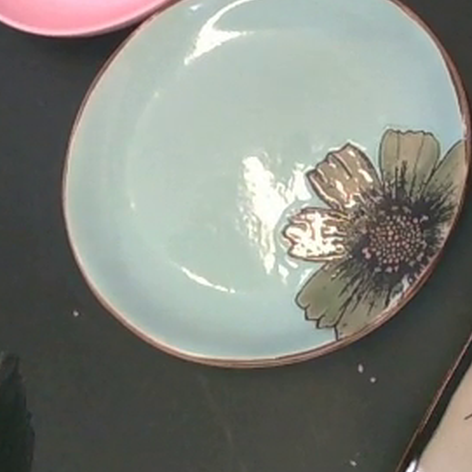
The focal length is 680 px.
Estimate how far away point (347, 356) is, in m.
0.303
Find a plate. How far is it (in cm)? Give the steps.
Pixel: (270, 150)
Endpoints: (67, 168), (467, 168)
Span in the image = 467 − 67 = 400 px
Real span ≈ 19.6 cm
Distance = focal length × real span / span in the image = 680 × 19.6 / 400 = 33.3 cm
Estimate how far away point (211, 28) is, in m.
0.362
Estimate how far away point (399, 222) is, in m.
0.303
